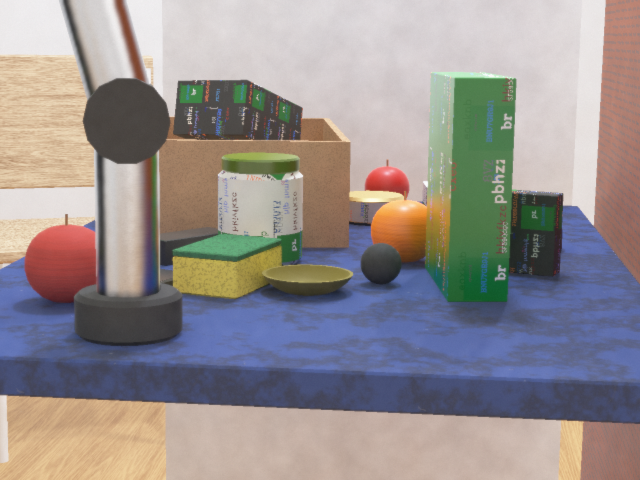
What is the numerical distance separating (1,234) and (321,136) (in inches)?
46.80

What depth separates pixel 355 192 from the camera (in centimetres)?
156.3

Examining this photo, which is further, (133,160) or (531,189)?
(531,189)

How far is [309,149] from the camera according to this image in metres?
1.335

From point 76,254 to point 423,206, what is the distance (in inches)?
15.59

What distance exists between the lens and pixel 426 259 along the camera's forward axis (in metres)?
1.231

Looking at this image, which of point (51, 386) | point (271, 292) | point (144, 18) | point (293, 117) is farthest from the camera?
point (144, 18)

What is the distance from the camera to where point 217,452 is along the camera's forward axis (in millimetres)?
2030

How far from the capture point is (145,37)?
4020mm

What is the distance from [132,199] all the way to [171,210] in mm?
426

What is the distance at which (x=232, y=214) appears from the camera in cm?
122.2

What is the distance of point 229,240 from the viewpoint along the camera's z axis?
1.153 meters

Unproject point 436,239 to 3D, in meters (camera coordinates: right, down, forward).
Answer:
(0.113, 0.000, 1.158)

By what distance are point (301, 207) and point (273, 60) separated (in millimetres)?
711

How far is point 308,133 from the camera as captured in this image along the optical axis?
1704mm

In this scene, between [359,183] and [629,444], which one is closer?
[629,444]

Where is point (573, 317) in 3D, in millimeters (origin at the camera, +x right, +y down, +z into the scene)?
(218, 67, 1032)
